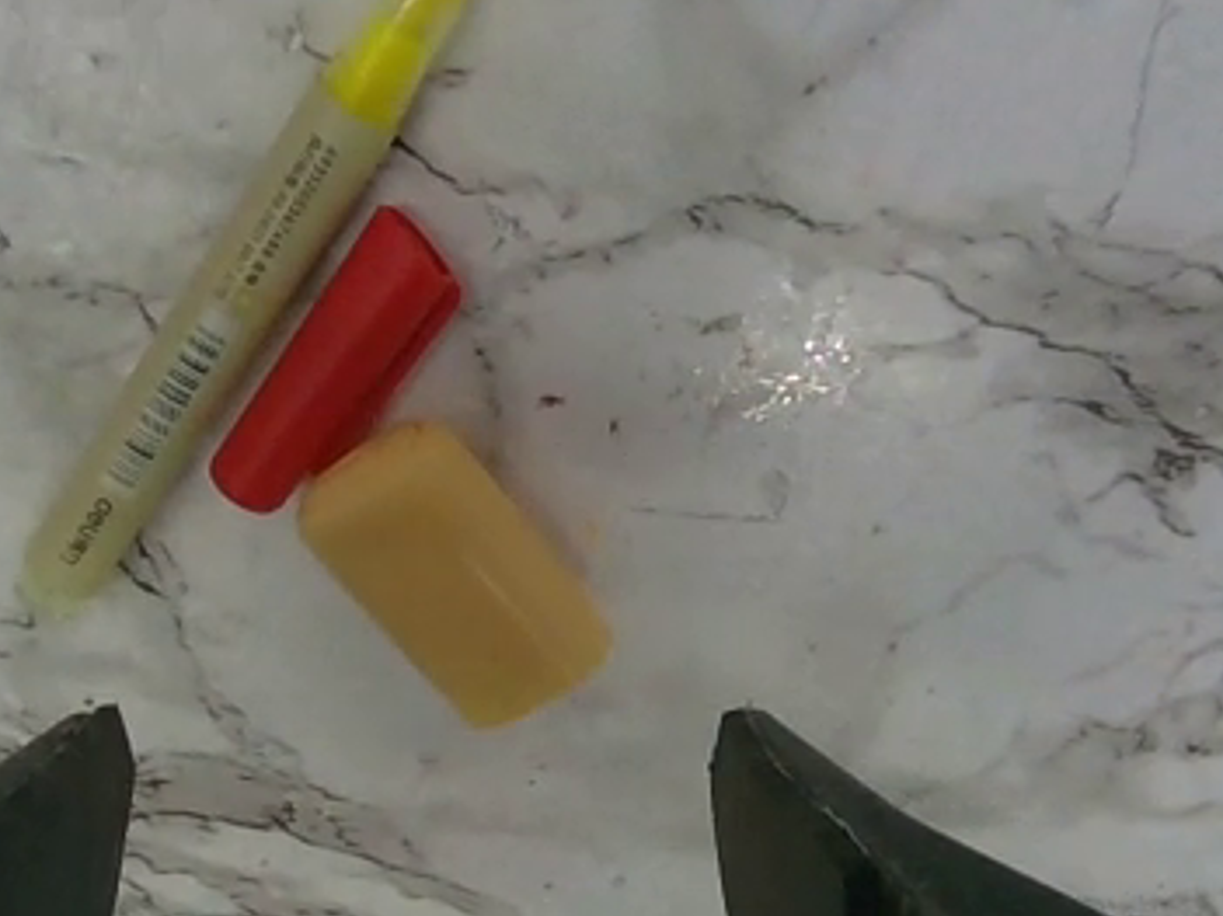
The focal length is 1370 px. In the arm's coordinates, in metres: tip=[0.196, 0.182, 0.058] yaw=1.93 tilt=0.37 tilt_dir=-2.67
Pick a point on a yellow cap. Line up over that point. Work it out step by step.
Yellow cap: at (385, 64)
Going straight down, the gripper lands at: (434, 619)
Offset right in the image: about -0.003 m
Offset up in the image: about 0.065 m
Image right, in the arm's axes = (cos(yaw), sin(yaw)) = (cos(1.93), sin(1.93)) = (-0.352, 0.936)
Image up, in the arm's axes = (-sin(yaw), cos(yaw)) = (-0.936, -0.352)
Move = offset right * image right + offset up * image up = -0.003 * (-0.352, 0.936) + 0.065 * (-0.936, -0.352) = (-0.060, -0.026) m
Goal = tip + move = (0.196, 0.182) + (-0.060, -0.026) = (0.136, 0.156) m
Distance to move = sqrt((-0.060)^2 + (-0.026)^2) = 0.065 m
Already lined up (within 0.02 m)? 0.065 >= 0.02, so no
